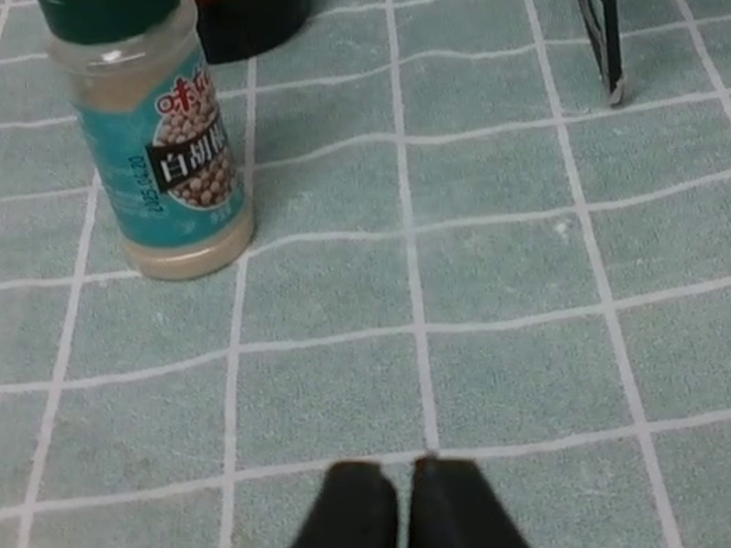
[request] How far back from the lens is pixel (360, 523)?
[reply] 0.100 meters
[request] How far back from the lens is pixel (262, 38)?
[reply] 0.423 meters
[request] How far back from the lens is pixel (590, 17)?
[reply] 0.394 meters
